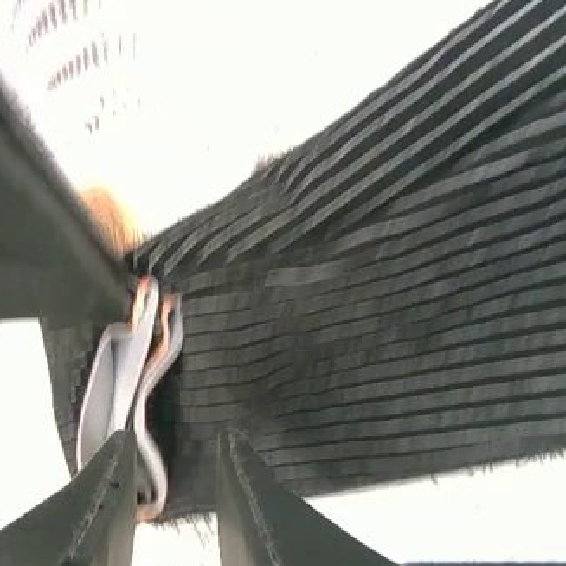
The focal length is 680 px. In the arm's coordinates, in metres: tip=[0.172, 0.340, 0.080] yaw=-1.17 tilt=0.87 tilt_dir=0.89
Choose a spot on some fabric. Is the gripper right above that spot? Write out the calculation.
Fabric: pixel (480, 274)
Going straight down, the gripper lands at: (272, 404)
Gap right in the picture: about 0.054 m
Gap up in the picture: about 0.038 m
Picture right, in the arm's axes = (cos(yaw), sin(yaw)) = (cos(-1.17), sin(-1.17)) = (0.390, -0.921)
Picture up, in the arm's axes = (-sin(yaw), cos(yaw)) = (0.921, 0.390)
Move = gap right * picture right + gap up * picture up = 0.054 * (0.390, -0.921) + 0.038 * (0.921, 0.390) = (0.056, -0.035) m
Goal = tip + move = (0.172, 0.340) + (0.056, -0.035) = (0.228, 0.305) m
Distance to move = sqrt(0.056^2 + (-0.035)^2) = 0.066 m
Lined up (within 0.02 m)? 0.066 >= 0.02, so no
